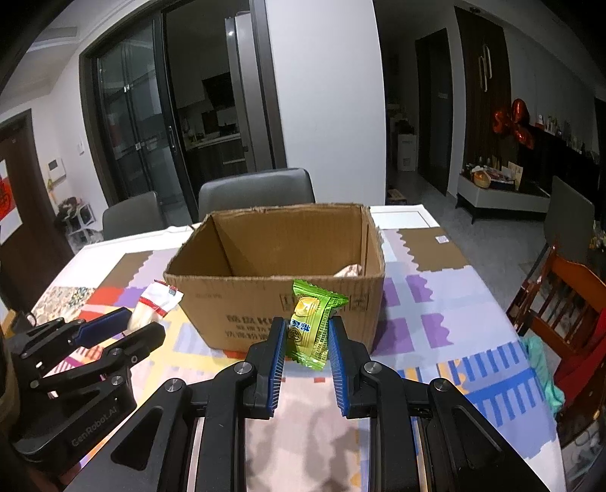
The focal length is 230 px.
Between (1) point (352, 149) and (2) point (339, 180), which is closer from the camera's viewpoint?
(1) point (352, 149)

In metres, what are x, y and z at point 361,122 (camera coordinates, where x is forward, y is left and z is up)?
(1.169, -0.325, 0.705)

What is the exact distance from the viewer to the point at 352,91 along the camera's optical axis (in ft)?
3.51

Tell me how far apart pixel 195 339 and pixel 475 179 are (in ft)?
7.71

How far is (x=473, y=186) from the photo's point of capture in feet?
5.62

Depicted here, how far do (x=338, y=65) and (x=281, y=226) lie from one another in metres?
1.18

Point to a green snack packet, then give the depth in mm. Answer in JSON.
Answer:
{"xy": [312, 321], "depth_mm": 113}

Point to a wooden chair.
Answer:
(561, 295)

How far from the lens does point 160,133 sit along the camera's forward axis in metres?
1.30

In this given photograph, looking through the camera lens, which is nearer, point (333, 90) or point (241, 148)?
point (333, 90)

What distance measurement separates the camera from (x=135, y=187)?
1.52 meters

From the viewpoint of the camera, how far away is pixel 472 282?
0.35m

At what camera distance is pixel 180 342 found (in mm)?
323

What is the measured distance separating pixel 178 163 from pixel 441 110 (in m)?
2.84

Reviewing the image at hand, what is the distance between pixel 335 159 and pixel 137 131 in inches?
57.55

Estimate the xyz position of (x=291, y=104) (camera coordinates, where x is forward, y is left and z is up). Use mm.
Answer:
(1131, 68, 787)

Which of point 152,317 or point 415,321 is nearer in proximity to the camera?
point 152,317

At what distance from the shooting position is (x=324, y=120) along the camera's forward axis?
1.18 metres

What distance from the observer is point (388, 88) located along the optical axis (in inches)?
117.69
